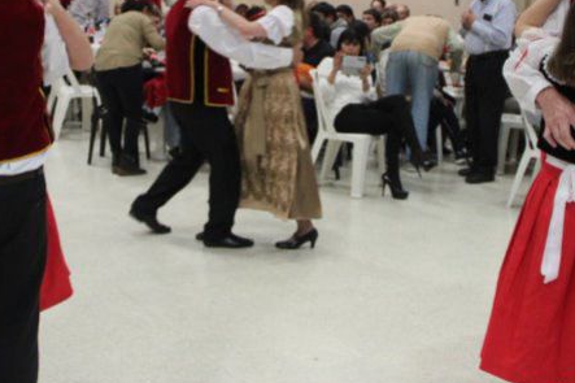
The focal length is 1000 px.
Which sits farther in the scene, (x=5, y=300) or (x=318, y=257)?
(x=318, y=257)

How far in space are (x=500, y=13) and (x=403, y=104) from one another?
117 centimetres

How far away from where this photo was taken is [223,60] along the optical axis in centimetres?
467

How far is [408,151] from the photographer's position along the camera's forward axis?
760 cm

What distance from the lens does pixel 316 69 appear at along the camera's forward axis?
6.83m

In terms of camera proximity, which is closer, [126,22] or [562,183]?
[562,183]

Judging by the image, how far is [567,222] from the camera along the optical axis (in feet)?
8.40

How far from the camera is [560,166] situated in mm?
2583

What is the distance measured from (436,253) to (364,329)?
124cm

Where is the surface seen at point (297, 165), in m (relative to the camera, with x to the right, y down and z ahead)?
(0.05, -0.13, 4.83)

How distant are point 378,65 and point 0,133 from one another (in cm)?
543

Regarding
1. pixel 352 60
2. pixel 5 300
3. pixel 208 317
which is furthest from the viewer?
pixel 352 60

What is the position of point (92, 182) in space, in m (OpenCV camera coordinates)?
(-1.26, -0.06, 6.49)

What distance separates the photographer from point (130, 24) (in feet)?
22.4

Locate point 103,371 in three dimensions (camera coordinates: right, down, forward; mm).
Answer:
(-615, 599, 3398)

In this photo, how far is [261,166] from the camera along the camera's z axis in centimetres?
492

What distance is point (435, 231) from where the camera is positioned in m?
5.50

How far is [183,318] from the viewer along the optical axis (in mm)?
3948

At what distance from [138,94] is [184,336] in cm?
337

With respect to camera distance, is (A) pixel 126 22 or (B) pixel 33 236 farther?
(A) pixel 126 22

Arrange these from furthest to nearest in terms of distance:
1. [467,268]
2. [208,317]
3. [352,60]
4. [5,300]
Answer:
[352,60] > [467,268] > [208,317] > [5,300]

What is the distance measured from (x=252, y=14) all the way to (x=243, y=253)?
1.42m

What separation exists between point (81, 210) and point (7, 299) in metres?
3.23
